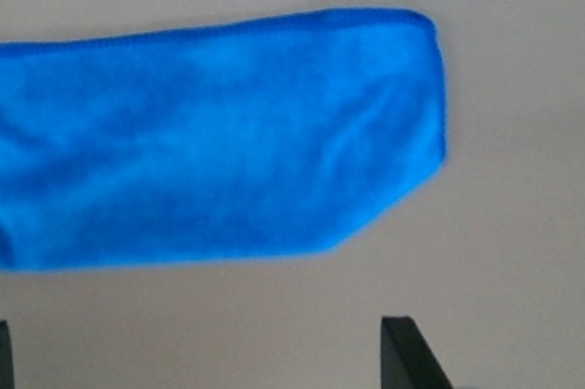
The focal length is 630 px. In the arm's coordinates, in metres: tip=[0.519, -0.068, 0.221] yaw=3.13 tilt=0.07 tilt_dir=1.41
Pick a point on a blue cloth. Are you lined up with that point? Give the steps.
Blue cloth: at (260, 136)
Where the gripper would land: (221, 131)
Error right in the image ≈ 0.025 m
Error up in the image ≈ -0.003 m
Image right, in the arm's axes = (cos(yaw), sin(yaw)) = (cos(3.13), sin(3.13)) = (-1.000, 0.012)
Image up, in the arm's axes = (-sin(yaw), cos(yaw)) = (-0.012, -1.000)
Move = error right × image right + error up × image up = 0.025 × (-1.000, 0.012) + (-0.003) × (-0.012, -1.000) = (-0.025, 0.003) m
Target = tip + move = (0.519, -0.068) + (-0.025, 0.003) = (0.494, -0.065) m
Length of the move = √((-0.025)² + 0.003²) = 0.025 m
Lined up (within 0.02 m)? 0.025 ≥ 0.02, so no
